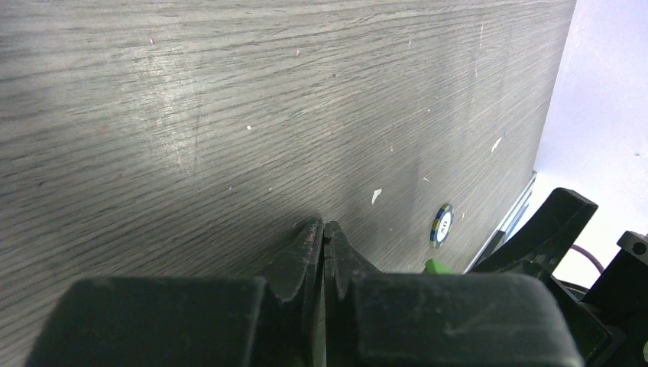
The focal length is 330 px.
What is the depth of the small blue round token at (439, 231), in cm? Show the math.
True size ≈ 3.8 cm
Edges: (435, 247), (448, 204)
Apparent size = √((448 - 435)² + (247 - 204)²) = 45 px
Distance = focal length × true size / apparent size = 330 × 3.8 / 45 = 27.9 cm
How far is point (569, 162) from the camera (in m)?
0.567
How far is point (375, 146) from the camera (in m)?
0.164
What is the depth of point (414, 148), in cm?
19.8
